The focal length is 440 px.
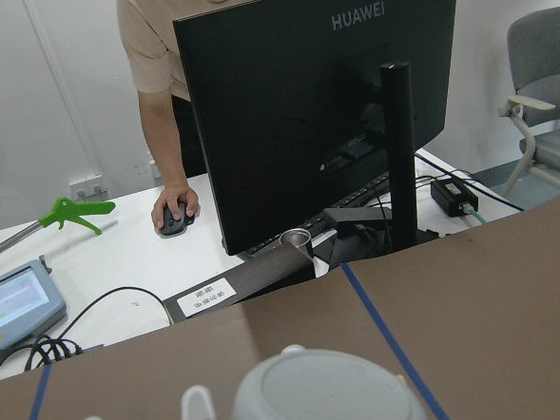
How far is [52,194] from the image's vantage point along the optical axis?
7.713 feet

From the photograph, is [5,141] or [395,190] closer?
[395,190]

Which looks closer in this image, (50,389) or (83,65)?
(50,389)

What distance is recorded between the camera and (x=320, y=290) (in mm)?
575

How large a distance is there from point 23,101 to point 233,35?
2023mm

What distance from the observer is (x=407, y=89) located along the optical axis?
59.3 cm

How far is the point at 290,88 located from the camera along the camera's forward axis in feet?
1.86

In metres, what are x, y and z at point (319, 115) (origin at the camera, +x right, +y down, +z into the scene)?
(0.056, -0.132, 0.614)

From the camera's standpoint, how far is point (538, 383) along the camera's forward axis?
0.41 metres

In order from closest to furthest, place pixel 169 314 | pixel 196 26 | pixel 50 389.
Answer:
1. pixel 196 26
2. pixel 50 389
3. pixel 169 314

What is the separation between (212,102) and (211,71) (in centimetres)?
3.4

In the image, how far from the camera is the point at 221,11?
0.48 metres

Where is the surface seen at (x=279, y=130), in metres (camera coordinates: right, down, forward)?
(-0.001, -0.105, 0.581)

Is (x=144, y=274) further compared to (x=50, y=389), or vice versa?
(x=144, y=274)

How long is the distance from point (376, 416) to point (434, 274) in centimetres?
47.4

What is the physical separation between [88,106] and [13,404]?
197.4 centimetres

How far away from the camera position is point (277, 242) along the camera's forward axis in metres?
0.84

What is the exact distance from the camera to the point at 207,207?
1047 millimetres

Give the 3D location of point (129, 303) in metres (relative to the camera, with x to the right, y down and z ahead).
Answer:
(-0.269, 0.168, 0.789)

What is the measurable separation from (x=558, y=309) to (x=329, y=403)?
464 millimetres

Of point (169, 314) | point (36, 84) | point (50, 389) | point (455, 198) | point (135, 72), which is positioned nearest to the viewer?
point (50, 389)

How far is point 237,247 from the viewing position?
621 mm

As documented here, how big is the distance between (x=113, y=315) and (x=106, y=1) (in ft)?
5.83
